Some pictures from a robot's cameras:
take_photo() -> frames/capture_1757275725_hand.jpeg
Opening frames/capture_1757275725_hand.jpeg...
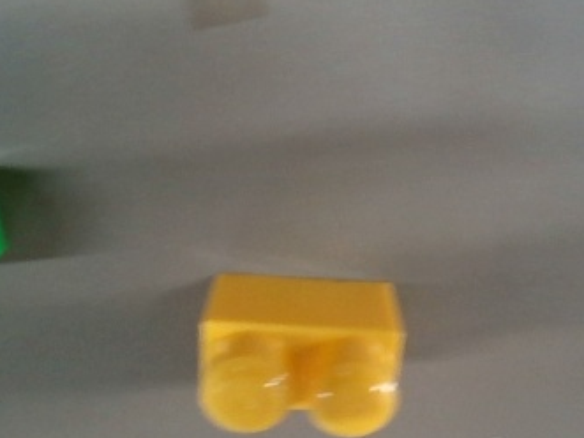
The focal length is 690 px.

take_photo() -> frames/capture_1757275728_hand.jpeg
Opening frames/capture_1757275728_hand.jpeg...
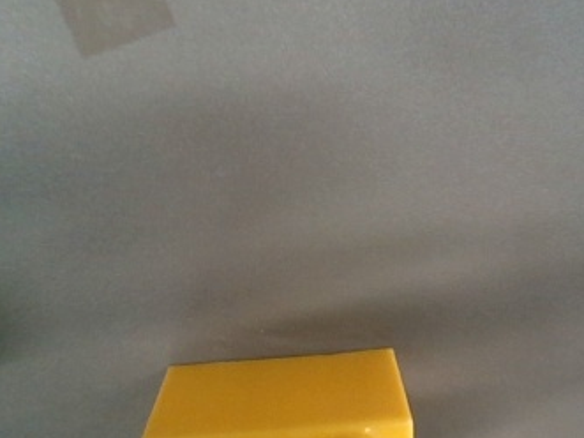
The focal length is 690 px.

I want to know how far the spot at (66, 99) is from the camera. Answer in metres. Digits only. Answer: 0.169
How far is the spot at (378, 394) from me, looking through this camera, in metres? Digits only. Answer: 0.166
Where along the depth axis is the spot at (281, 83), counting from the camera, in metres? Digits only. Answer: 0.168
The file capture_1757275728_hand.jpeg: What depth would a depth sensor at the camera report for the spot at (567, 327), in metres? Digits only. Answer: 0.184
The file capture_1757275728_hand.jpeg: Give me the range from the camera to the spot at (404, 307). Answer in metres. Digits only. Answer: 0.183
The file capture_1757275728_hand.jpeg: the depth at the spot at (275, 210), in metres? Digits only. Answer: 0.176
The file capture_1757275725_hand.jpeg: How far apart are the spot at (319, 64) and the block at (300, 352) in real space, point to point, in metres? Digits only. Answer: 0.092
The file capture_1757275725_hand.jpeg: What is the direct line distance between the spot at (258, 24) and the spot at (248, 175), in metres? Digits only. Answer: 0.049
